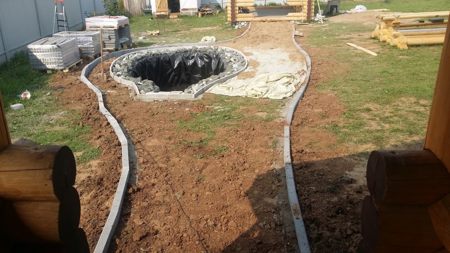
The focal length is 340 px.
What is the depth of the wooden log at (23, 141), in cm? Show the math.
Edge pixels: (11, 142), (37, 143)
True size ≈ 14.4 cm
Size in pixels = √((37 − 11)² + (143 − 142)²) = 26 px
Depth = focal length × true size / size in pixels = 340 × 14.4 / 26 = 188.3 cm
